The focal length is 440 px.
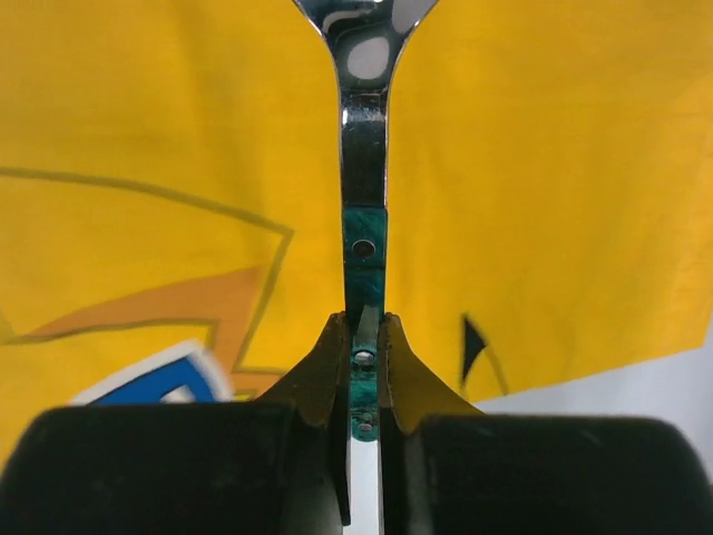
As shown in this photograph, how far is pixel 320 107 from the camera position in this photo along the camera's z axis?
0.218 meters

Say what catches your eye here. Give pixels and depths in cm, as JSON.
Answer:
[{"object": "spoon", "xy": [363, 156], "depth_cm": 9.7}, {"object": "placemat", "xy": [535, 167], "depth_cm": 25.9}]

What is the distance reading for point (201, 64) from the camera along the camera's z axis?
199mm

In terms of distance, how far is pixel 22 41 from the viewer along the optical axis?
181 millimetres

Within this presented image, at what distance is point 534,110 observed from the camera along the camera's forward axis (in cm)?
24.6

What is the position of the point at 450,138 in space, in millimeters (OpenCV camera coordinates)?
(49, -72, 240)

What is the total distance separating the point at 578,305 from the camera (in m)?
0.307

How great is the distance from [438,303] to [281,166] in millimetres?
129

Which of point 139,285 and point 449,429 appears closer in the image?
point 449,429

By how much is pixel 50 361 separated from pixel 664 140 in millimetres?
387

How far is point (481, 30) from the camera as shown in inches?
8.81

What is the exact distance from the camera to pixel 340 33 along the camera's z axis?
8.4 cm

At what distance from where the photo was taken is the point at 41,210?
205 millimetres

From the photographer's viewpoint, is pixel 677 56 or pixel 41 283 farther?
pixel 677 56

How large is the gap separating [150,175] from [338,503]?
193 mm

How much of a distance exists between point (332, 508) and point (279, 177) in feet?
0.609

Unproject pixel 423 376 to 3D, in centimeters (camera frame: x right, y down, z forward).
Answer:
(1.3, 2.2, 9.1)

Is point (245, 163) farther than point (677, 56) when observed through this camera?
No
